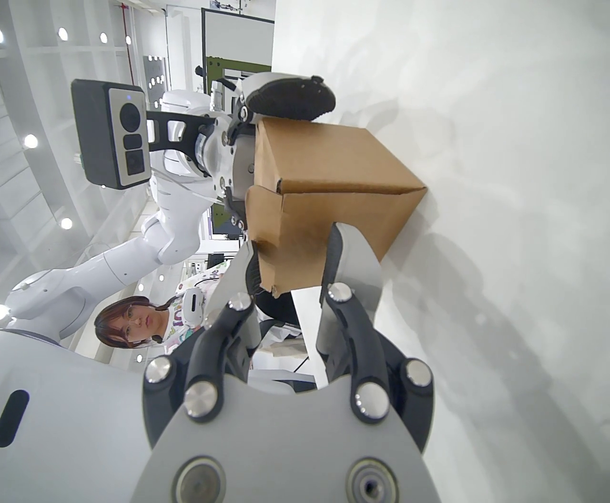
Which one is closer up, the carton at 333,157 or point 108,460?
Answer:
The carton at 333,157.
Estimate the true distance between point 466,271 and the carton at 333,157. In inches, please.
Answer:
3.4 in.
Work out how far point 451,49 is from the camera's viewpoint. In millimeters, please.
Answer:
101 mm.
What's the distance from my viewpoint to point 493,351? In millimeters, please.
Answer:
88 mm.
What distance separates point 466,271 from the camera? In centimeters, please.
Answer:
10.0 cm.
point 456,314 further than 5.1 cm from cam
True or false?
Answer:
True.
